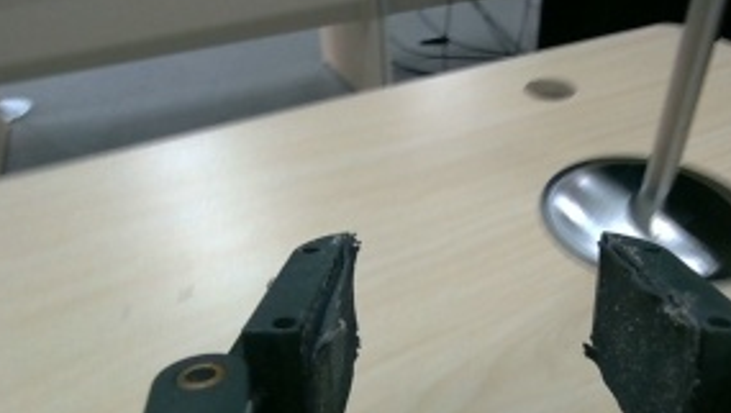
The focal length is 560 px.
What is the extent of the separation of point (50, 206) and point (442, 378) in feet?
1.024

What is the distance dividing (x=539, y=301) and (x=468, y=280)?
0.146 ft

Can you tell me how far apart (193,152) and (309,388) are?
0.430 m

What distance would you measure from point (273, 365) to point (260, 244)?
0.304m

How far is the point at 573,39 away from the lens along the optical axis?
4.127ft

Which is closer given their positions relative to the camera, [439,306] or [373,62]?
[439,306]

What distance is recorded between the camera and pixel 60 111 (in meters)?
1.933

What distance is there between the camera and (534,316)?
11.88 inches

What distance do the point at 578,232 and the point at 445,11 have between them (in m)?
1.996

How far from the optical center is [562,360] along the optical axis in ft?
0.907

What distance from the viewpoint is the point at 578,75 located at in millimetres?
567

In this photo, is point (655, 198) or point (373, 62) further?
point (373, 62)

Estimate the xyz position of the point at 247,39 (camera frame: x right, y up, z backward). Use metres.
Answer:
(-0.305, 0.439, -1.545)

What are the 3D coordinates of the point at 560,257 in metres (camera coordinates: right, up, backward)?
(0.124, -0.032, -0.341)

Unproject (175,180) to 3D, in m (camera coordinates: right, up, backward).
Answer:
(-0.141, 0.019, -0.441)

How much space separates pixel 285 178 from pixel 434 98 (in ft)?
0.595

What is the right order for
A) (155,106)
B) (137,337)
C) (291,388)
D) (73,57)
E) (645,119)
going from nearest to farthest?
(291,388), (137,337), (645,119), (73,57), (155,106)

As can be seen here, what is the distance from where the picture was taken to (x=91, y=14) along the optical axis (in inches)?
54.79

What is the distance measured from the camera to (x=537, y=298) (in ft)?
1.029

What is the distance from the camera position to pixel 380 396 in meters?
0.269

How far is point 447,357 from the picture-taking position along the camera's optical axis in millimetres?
284

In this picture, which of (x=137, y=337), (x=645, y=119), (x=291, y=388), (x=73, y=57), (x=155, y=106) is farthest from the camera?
(x=155, y=106)
